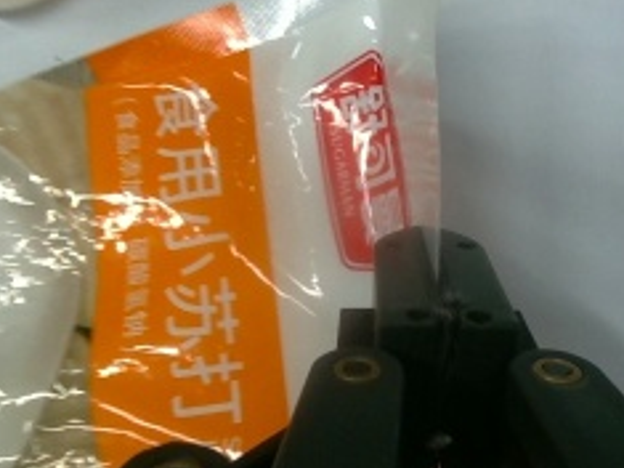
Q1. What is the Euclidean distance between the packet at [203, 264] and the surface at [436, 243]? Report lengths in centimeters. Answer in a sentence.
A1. In the real scene, the packet at [203, 264] and the surface at [436, 243] are separated by 4.7 cm, point to point.

